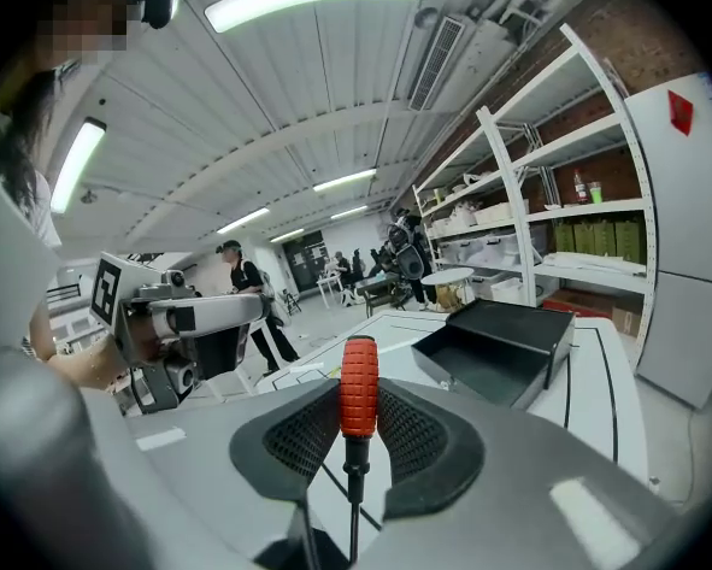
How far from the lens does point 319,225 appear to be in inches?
198.68

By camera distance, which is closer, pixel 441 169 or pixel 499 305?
pixel 499 305

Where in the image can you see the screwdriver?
(358, 386)

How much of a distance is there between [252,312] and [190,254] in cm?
649.1

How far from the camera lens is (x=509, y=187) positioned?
3.656 feet

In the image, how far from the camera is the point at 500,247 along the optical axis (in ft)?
4.687

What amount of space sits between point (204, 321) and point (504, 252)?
2.024 m

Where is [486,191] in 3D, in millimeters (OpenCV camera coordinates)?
(1630, -1191, 1855)

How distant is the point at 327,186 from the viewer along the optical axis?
319.3 centimetres

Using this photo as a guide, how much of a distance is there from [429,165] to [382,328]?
3.960 meters

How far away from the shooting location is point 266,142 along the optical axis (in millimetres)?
1819

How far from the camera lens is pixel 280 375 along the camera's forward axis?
0.521m

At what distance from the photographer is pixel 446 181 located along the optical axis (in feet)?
8.571

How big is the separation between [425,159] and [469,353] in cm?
406.2

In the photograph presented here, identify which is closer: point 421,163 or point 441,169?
point 441,169

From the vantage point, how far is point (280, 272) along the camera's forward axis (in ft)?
17.202

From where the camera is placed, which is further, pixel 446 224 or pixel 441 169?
pixel 446 224

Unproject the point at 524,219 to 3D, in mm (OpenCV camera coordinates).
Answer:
(1338, -524, 1092)
